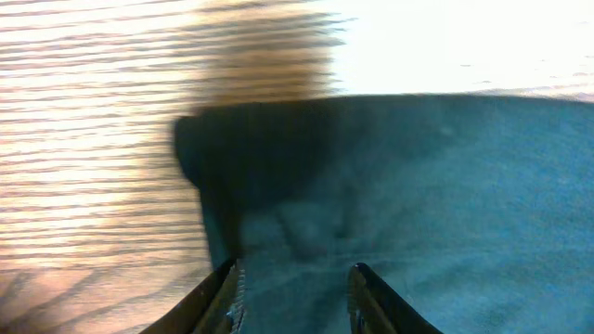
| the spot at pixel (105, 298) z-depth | 0.132 metres. |
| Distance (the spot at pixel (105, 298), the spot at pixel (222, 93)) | 0.106 metres. |
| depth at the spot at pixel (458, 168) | 0.109 metres. |
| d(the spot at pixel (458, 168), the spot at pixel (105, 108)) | 0.130 metres. |
